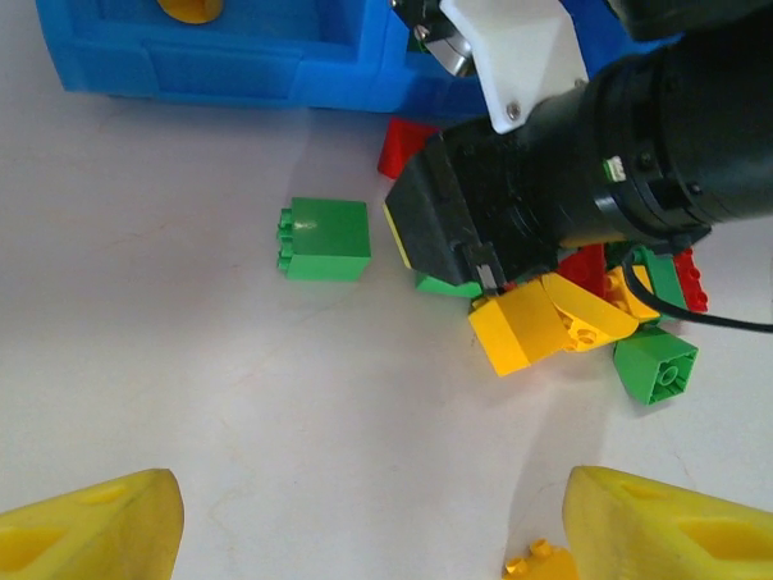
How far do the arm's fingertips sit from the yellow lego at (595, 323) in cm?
Close to 22 cm.
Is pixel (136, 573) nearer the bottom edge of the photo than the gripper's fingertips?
Yep.
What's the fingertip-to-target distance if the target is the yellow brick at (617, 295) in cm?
24 cm from the fingertips.
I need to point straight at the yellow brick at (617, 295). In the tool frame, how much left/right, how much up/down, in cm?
You'd move 14 cm to the right and 5 cm down.
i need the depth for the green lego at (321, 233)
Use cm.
24 cm.
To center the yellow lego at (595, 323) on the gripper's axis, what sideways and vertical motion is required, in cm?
In gripper coordinates, pointing the fingers straight at the yellow lego at (595, 323) calls for a shift of 12 cm to the right and 5 cm down.
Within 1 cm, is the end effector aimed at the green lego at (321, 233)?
Nope
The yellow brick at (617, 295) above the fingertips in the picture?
Yep.
